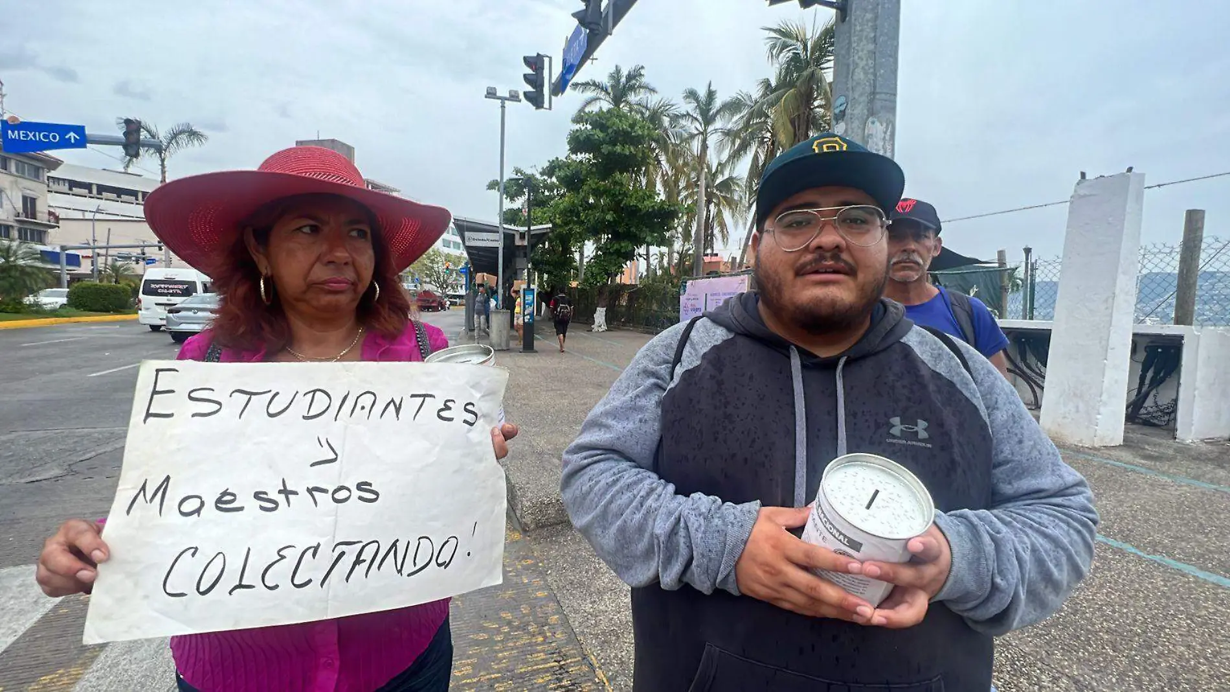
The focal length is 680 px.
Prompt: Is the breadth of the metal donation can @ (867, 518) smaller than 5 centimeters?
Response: nope

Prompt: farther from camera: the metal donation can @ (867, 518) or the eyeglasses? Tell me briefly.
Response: the eyeglasses

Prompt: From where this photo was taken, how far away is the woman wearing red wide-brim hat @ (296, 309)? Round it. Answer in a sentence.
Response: Its depth is about 96 centimeters.

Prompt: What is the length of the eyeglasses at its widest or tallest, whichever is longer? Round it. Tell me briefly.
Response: 16 centimeters end to end.

